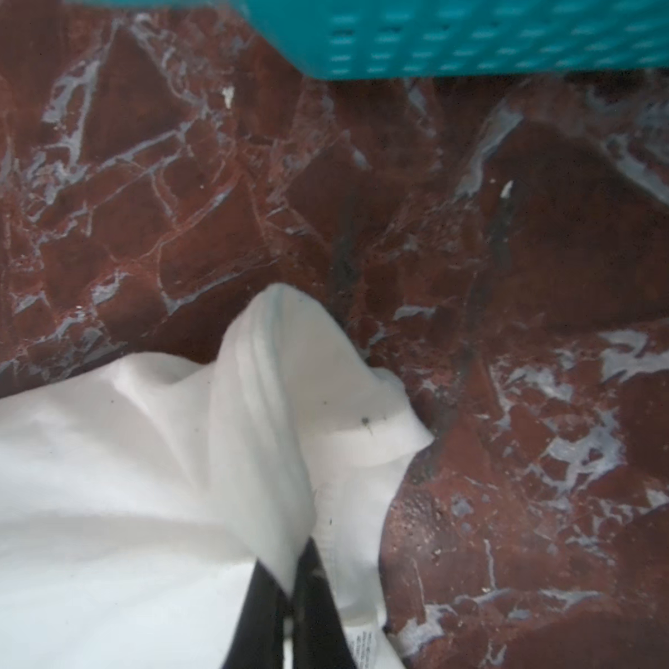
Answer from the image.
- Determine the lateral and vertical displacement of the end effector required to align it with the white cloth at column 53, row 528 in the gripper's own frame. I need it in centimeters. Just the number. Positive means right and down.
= -9.0, 4.4
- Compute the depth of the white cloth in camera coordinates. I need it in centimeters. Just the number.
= 15.0
